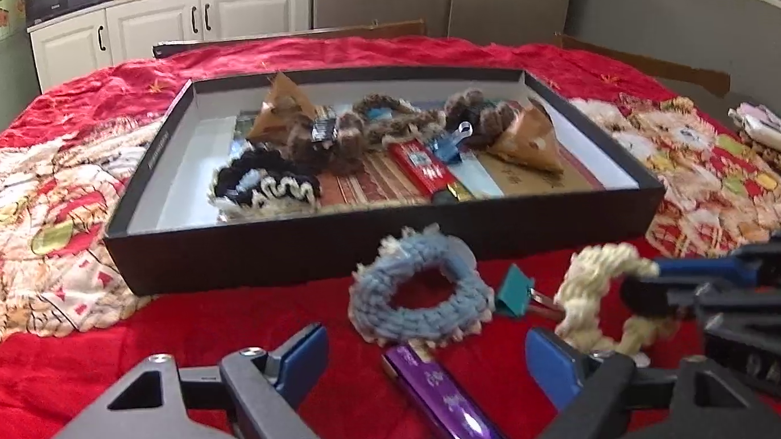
### Would a gripper nudging the shallow box at (166, 238) straight to the image's closest side edge push it left or right? Return JSON.
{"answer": "left"}

### Which half of the frame is the better place to drop a tool that must not touch the part of the shallow box at (166, 238), left or right? Return JSON.
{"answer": "right"}

### If each object's y is its pixel distance from the top edge of the image, which is nearer zero, the scrunchie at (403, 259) or the purple bar? Return JSON.
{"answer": "the scrunchie"}

